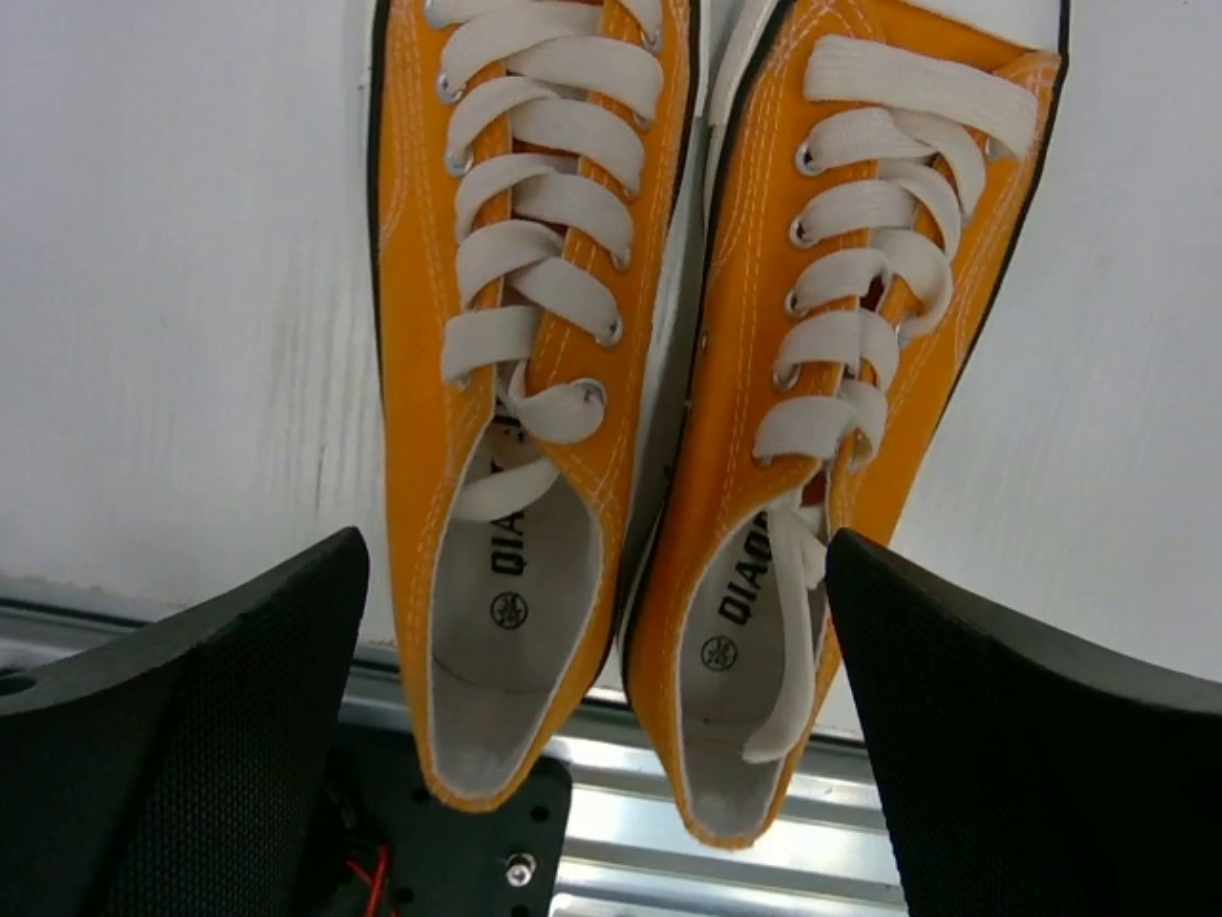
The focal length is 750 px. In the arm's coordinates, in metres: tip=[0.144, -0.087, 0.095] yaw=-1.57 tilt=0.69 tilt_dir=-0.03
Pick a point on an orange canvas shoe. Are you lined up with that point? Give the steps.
Orange canvas shoe: pixel (881, 125)
Going straight down, the gripper lands at: (594, 532)
Error right in the picture ≈ 0.063 m
Error up in the picture ≈ 0.088 m
Picture right, in the arm's axes = (cos(yaw), sin(yaw)) = (cos(-1.57), sin(-1.57)) = (0.001, -1.000)
Picture up, in the arm's axes = (-sin(yaw), cos(yaw)) = (1.000, 0.001)
Move = error right × picture right + error up × picture up = 0.063 × (0.001, -1.000) + 0.088 × (1.000, 0.001) = (0.088, -0.063) m
New position = tip + move = (0.144, -0.087) + (0.088, -0.063) = (0.232, -0.150) m
Distance to move = √(0.088² + (-0.063)²) = 0.108 m
Lined up (within 0.02 m)? 0.108 ≥ 0.02, so no
